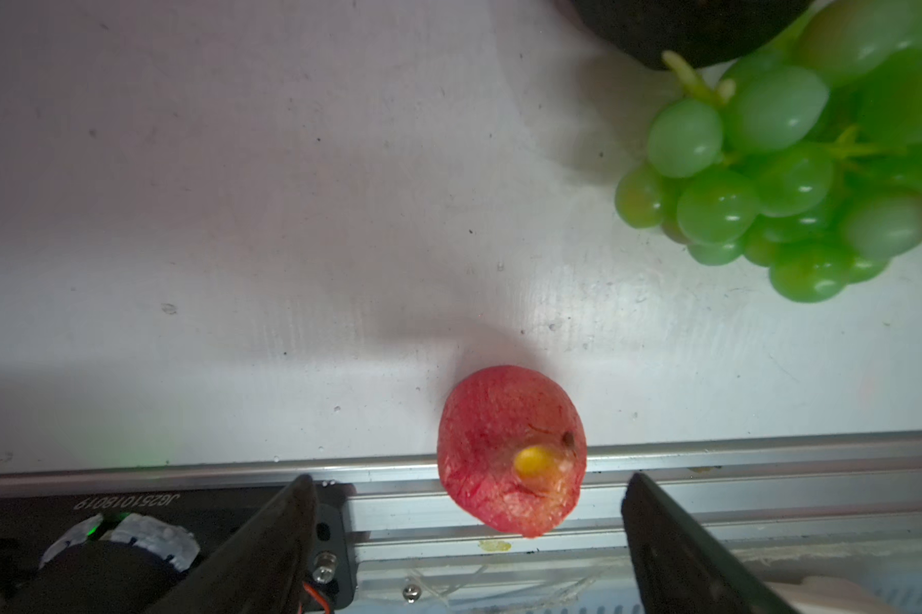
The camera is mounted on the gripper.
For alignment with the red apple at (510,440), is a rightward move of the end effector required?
yes

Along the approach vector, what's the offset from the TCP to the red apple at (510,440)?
0.9 in from the fingertips.

